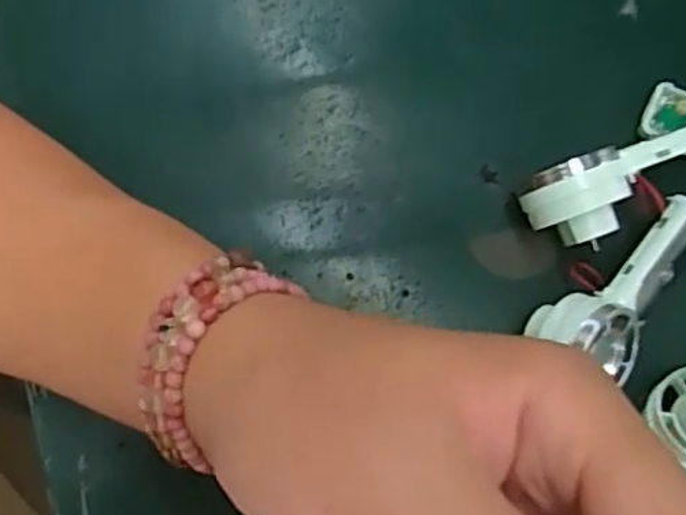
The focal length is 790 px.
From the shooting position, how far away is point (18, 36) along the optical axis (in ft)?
1.108

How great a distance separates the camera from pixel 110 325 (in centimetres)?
23.8

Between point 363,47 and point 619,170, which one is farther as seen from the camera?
point 363,47

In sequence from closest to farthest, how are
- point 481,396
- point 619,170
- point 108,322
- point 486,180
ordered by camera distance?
point 481,396, point 108,322, point 619,170, point 486,180

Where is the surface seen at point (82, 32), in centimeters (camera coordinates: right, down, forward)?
(-11.3, -9.8, 34.1)

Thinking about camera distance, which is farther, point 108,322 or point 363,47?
point 363,47

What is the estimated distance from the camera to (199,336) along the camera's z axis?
0.632ft

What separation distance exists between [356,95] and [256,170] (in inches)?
2.13

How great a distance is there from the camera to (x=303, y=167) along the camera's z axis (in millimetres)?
326

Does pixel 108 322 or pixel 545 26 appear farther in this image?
pixel 545 26

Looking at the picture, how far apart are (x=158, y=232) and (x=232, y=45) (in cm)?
13.8

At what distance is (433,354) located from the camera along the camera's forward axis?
0.170m

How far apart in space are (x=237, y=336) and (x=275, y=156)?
150mm

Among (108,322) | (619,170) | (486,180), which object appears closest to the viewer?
(108,322)

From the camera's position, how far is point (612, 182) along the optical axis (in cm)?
28.9

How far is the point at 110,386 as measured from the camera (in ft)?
0.797

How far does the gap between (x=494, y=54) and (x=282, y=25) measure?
9.3cm

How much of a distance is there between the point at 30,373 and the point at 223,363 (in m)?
0.102

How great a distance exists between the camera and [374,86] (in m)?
0.339

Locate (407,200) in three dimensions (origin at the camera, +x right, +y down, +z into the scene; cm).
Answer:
(2.6, -2.3, 32.5)

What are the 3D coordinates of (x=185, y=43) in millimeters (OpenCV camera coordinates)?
(-68, -93, 341)

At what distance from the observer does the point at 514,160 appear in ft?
1.084

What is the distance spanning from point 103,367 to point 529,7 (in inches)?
9.34
